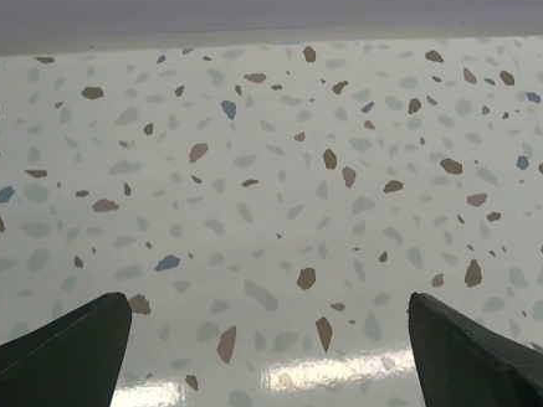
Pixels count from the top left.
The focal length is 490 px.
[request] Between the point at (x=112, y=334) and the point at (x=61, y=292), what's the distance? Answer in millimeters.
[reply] It's about 261 mm.
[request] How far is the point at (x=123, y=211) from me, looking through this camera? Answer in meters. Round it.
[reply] Its depth is about 0.40 m.
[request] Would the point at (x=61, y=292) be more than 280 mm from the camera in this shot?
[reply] yep
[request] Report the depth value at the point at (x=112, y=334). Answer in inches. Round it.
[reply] 5 in from the camera.
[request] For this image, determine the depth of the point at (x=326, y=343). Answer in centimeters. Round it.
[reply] It's 36 cm away.
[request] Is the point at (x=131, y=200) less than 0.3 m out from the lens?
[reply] nope
